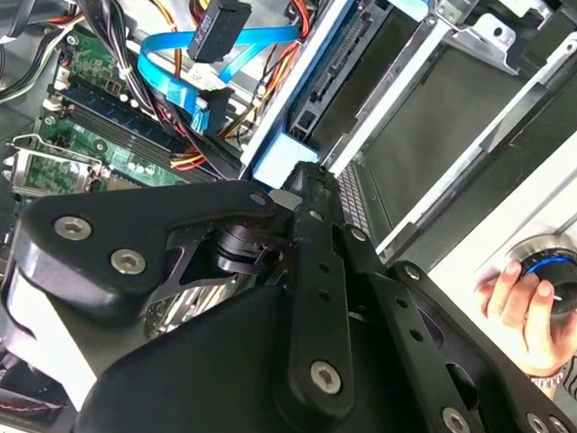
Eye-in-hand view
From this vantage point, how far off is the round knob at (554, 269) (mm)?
Its depth is about 364 millimetres.
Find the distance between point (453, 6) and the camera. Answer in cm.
14.7 centimetres from the camera.
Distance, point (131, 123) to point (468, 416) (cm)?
~29.6 centimetres
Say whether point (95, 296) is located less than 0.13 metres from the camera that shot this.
yes
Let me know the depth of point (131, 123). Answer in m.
That's 0.297 metres.
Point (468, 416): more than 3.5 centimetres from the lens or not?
yes
